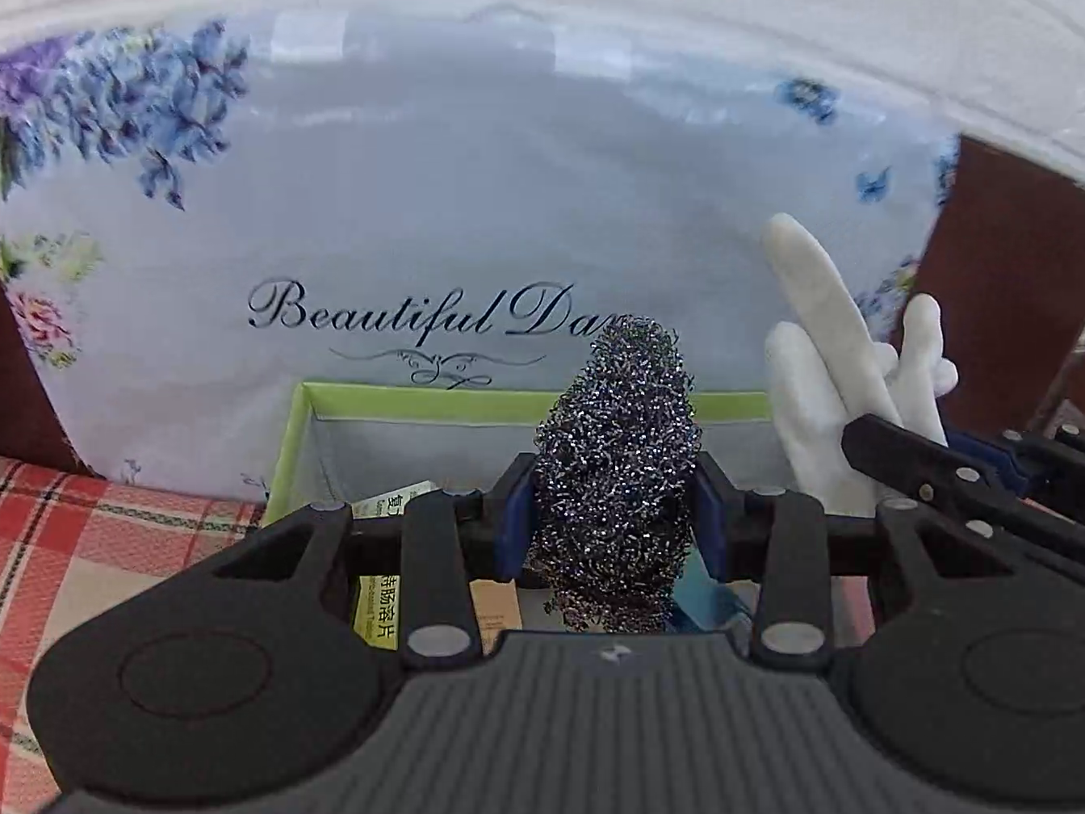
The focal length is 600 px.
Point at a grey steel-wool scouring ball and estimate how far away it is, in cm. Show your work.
Pixel: (620, 438)
Edge pixels: (536, 469), (690, 478)
Apparent span = √((690 - 536)² + (478 - 469)²) = 154 px
Physical span ≈ 3.4 cm
Depth = focal length · physical span / apparent span = 600 · 3.4 / 154 = 13.2 cm
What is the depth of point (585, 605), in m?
0.126
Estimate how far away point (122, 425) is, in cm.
24.7
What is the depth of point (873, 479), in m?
0.171
